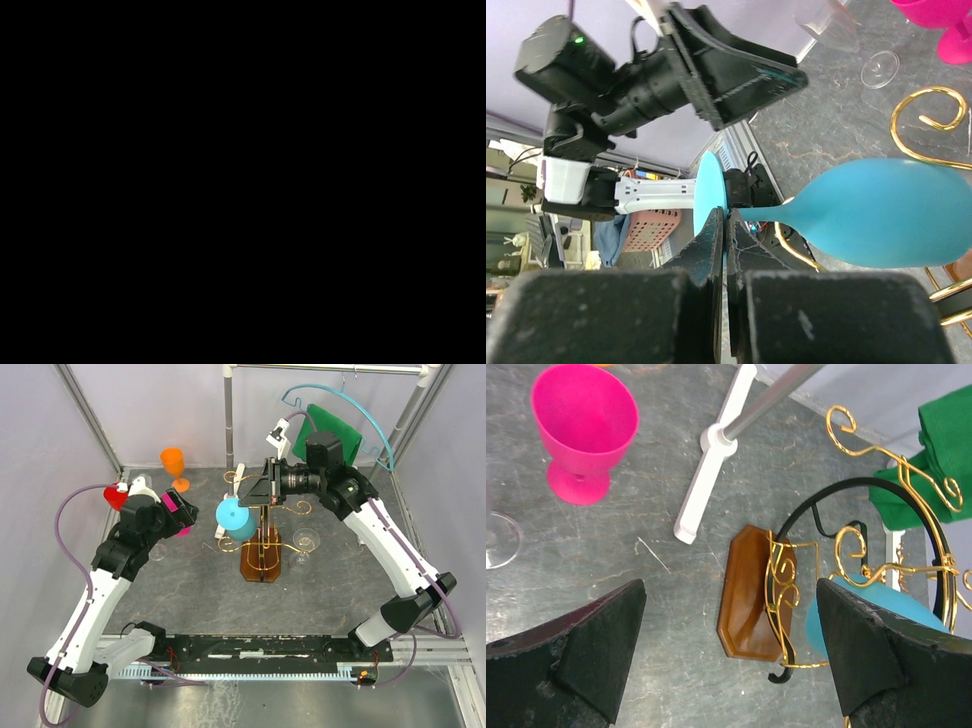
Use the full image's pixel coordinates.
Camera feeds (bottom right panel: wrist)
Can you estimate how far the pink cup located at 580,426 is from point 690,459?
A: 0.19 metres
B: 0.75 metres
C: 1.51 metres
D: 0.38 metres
A

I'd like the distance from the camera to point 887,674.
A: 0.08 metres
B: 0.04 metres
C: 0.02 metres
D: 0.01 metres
A

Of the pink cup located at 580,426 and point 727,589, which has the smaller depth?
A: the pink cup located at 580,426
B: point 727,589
A

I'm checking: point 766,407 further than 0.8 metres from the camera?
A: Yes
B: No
B

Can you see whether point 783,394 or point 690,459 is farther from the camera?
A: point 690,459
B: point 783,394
A

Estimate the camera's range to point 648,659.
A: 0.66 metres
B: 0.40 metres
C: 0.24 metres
B

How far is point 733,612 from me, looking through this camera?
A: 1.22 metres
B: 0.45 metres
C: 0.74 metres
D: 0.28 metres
B

